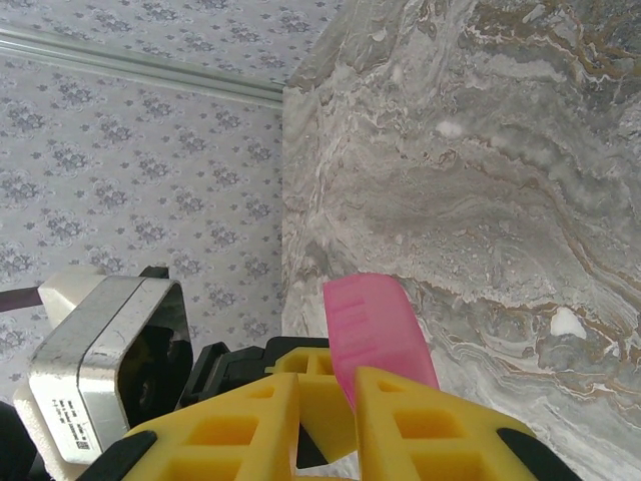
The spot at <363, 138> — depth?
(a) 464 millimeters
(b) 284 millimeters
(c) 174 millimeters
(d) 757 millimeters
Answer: (a) 464 millimeters
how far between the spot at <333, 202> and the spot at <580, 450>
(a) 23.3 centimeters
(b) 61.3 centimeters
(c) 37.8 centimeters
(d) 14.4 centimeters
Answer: (c) 37.8 centimeters
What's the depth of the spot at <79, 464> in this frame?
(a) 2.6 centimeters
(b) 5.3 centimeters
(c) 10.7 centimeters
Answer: (c) 10.7 centimeters
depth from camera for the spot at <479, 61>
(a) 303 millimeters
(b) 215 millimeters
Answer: (a) 303 millimeters
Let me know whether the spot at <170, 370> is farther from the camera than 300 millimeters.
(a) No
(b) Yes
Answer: (a) No
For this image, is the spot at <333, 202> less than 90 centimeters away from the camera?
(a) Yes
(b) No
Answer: (a) Yes
